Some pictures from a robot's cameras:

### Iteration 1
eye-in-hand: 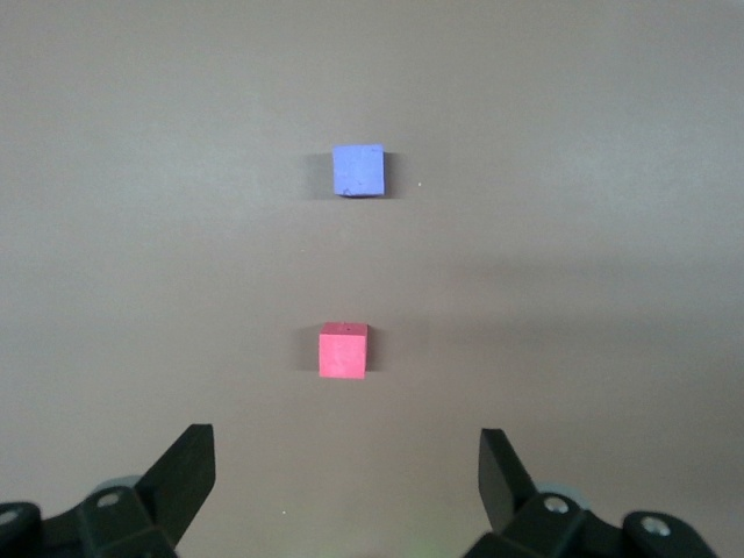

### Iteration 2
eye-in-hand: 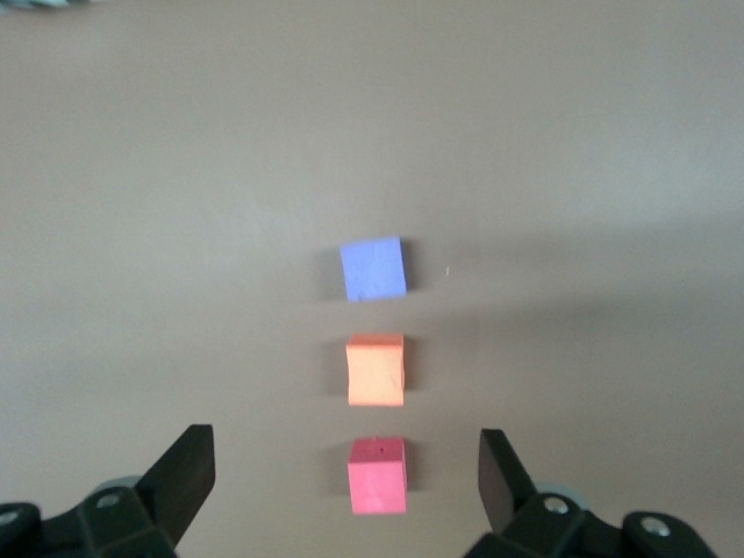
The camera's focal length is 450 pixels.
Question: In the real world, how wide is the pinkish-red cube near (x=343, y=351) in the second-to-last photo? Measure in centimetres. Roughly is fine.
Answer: It measures about 6 centimeters.

